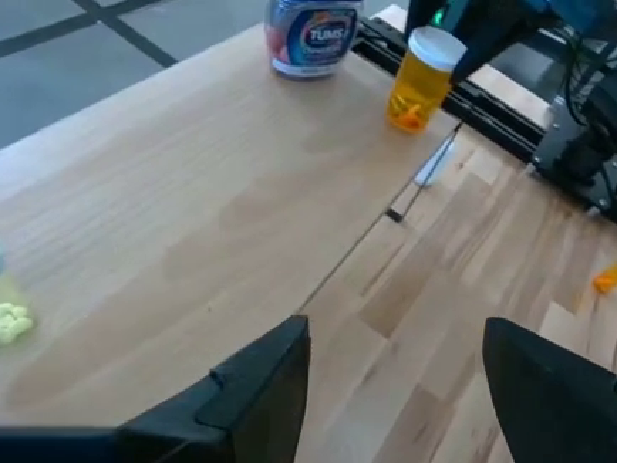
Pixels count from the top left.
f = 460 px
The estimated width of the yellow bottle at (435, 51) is 0.042m.
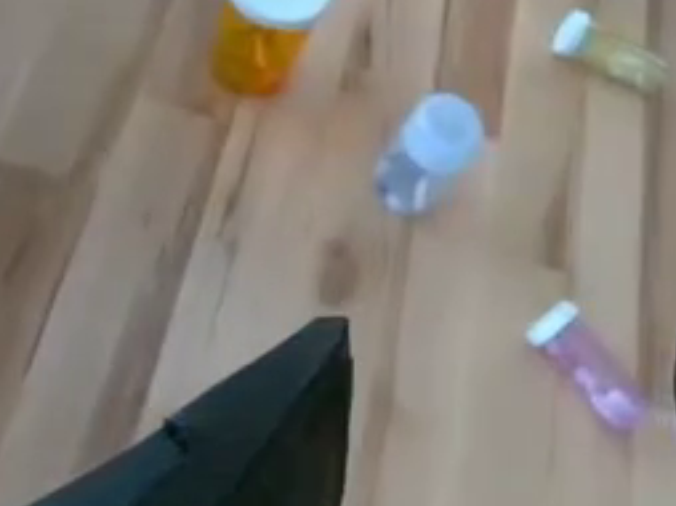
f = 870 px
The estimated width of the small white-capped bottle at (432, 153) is 0.031m.
